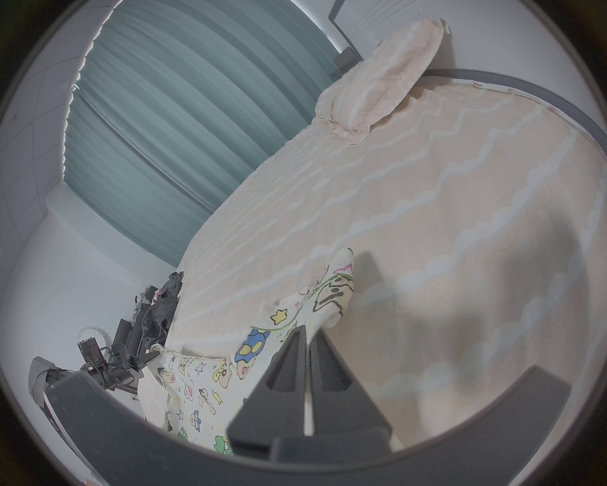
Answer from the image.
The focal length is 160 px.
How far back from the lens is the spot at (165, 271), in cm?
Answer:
The depth is 209.0 cm.
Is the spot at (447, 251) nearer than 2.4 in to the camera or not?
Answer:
No.
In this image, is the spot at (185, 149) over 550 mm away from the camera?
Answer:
Yes.
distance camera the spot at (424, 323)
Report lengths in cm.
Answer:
Estimated at 9.6 cm.
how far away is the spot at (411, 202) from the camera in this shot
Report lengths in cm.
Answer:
Around 15.7 cm.
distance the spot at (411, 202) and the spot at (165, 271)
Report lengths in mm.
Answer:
About 3032 mm apart.
